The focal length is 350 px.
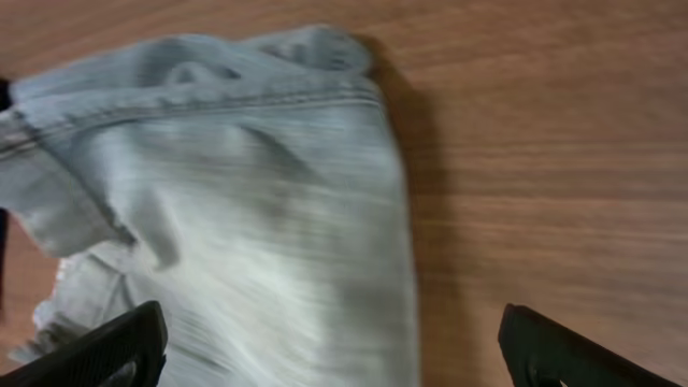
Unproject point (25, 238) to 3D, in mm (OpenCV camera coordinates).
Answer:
(-301, 44, 330)

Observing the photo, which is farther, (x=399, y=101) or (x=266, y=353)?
(x=399, y=101)

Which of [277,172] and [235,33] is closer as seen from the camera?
[277,172]

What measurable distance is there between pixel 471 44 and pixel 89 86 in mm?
187

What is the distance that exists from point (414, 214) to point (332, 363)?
84mm

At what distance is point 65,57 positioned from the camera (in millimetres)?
297

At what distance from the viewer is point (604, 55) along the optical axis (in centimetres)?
14.8

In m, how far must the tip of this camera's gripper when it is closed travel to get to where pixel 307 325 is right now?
0.048

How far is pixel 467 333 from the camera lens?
0.571 feet

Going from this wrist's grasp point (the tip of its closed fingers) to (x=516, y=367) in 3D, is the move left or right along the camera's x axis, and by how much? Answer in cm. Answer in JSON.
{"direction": "right", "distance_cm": 4.5}

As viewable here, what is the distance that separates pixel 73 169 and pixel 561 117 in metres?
0.232

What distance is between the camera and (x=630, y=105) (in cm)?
14.5

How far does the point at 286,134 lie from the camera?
15.3cm

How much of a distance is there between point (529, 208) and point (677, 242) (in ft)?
0.181

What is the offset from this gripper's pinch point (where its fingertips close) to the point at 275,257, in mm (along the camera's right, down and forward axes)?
(-26, -8, 47)

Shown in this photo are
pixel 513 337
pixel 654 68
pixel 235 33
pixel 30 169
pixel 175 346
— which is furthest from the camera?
pixel 235 33

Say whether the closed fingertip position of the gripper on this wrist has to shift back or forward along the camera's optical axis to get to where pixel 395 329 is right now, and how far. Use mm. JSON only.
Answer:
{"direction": "forward", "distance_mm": 51}

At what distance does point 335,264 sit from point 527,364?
0.246ft

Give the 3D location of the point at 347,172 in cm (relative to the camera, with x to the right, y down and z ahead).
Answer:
(0.3, -0.8, 14.9)

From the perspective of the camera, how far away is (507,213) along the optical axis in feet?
0.542

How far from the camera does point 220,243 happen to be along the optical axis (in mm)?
152

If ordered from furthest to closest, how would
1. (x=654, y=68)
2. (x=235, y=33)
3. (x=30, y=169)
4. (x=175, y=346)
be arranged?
(x=235, y=33), (x=175, y=346), (x=30, y=169), (x=654, y=68)

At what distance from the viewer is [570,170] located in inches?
6.09

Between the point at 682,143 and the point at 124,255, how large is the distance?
0.939 ft

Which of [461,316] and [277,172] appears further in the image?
[461,316]

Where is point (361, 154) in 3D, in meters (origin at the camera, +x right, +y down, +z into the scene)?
(0.009, -0.016, 0.150)

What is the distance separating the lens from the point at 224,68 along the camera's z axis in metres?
0.171
